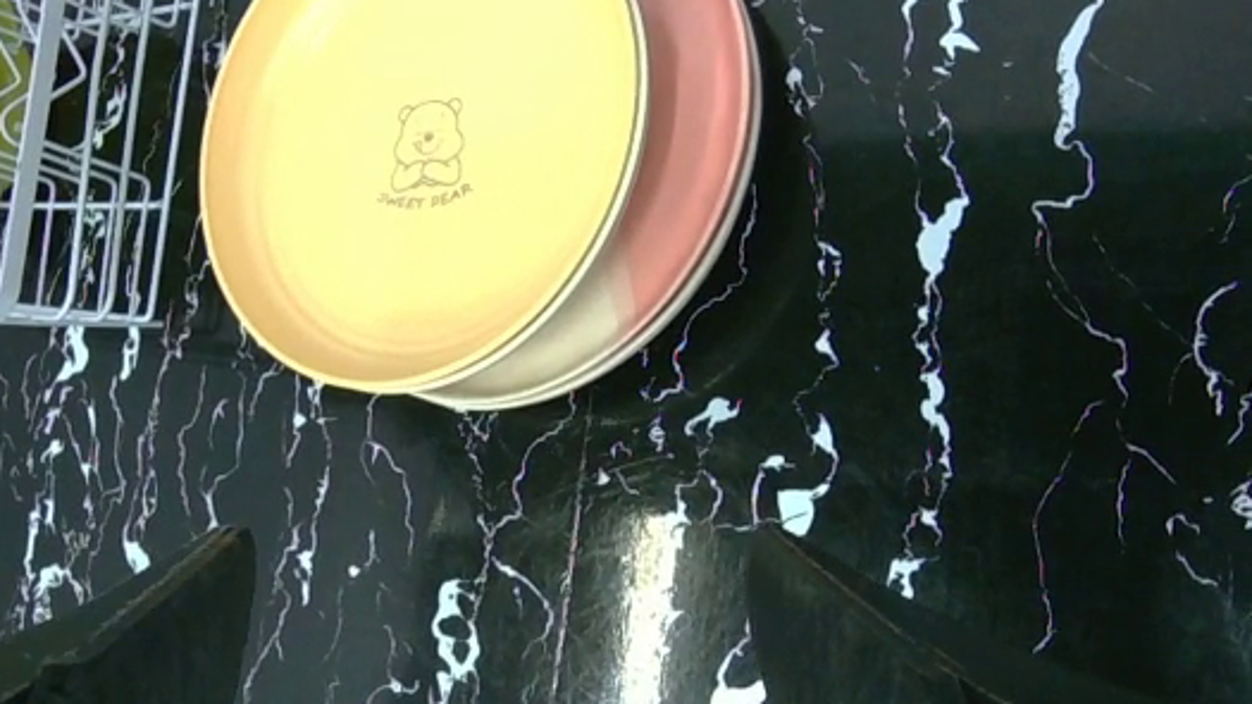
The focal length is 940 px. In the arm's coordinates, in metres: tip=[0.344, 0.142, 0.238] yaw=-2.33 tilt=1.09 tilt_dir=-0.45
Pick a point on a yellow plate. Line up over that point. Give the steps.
Yellow plate: at (428, 120)
Going straight down, the gripper lands at: (819, 551)
Error right in the picture ≈ -0.125 m
Error up in the picture ≈ 0.171 m
Picture right, in the arm's axes = (cos(yaw), sin(yaw)) = (cos(-2.33), sin(-2.33)) = (-0.688, -0.725)
Picture up, in the arm's axes = (-sin(yaw), cos(yaw)) = (0.725, -0.688)
Move = error right × picture right + error up × picture up = -0.125 × (-0.688, -0.725) + 0.171 × (0.725, -0.688) = (0.210, -0.027) m
Target = tip + move = (0.344, 0.142) + (0.210, -0.027) = (0.554, 0.115) m
Length of the move = √(0.210² + (-0.027)²) = 0.212 m
Already lined up (within 0.02 m)? 0.212 ≥ 0.02, so no
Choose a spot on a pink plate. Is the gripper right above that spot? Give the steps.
Pink plate: at (707, 101)
Going straight down, the gripper lands at: (819, 551)
Error right in the picture ≈ -0.016 m
Error up in the picture ≈ 0.155 m
Picture right, in the arm's axes = (cos(yaw), sin(yaw)) = (cos(-2.33), sin(-2.33)) = (-0.688, -0.725)
Picture up, in the arm's axes = (-sin(yaw), cos(yaw)) = (0.725, -0.688)
Move = error right × picture right + error up × picture up = -0.016 × (-0.688, -0.725) + 0.155 × (0.725, -0.688) = (0.123, -0.095) m
Target = tip + move = (0.344, 0.142) + (0.123, -0.095) = (0.467, 0.047) m
Length of the move = √(0.123² + (-0.095)²) = 0.155 m
Lined up (within 0.02 m)? 0.155 ≥ 0.02, so no
